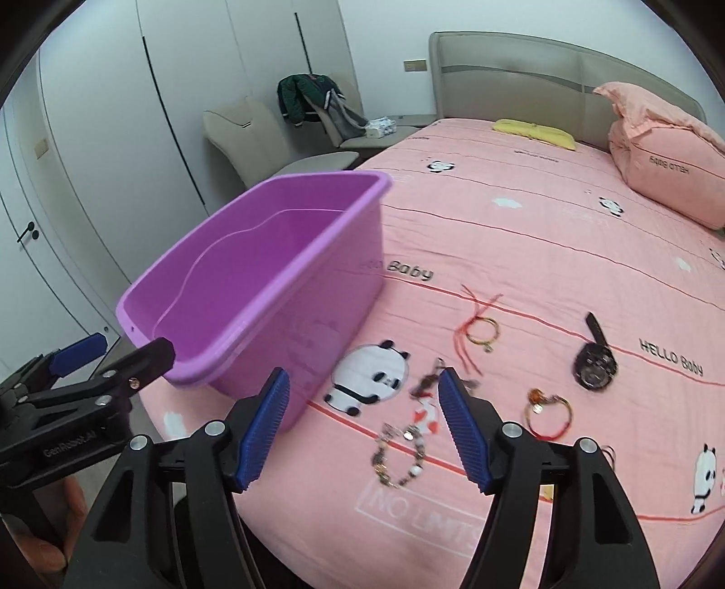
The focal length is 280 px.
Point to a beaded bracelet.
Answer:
(398, 455)

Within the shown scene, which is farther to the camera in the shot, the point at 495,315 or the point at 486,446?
the point at 495,315

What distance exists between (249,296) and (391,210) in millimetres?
386

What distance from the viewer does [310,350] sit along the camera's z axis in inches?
11.79

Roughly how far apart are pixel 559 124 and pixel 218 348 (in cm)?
182.0

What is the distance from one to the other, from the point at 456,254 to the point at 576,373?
29.7cm

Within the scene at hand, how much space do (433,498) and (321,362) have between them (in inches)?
8.10

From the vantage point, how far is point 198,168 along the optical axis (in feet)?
3.29

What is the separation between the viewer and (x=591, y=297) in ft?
1.20

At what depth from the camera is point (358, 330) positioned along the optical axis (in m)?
0.41

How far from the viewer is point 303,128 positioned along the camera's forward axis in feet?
4.75

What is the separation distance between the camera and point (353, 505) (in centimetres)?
24.2

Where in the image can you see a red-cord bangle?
[480, 333]

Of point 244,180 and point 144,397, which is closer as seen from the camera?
point 144,397

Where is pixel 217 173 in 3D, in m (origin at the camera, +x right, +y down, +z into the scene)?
(-0.719, -0.661, 1.097)

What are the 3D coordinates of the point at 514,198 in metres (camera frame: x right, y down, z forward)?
(0.399, -0.295, 0.621)

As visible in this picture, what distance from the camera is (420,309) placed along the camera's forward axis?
41.3cm

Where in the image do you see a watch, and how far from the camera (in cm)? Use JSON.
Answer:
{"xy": [593, 362], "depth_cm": 25.8}

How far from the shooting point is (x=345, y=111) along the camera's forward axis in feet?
3.99

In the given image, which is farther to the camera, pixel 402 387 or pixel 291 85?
pixel 291 85
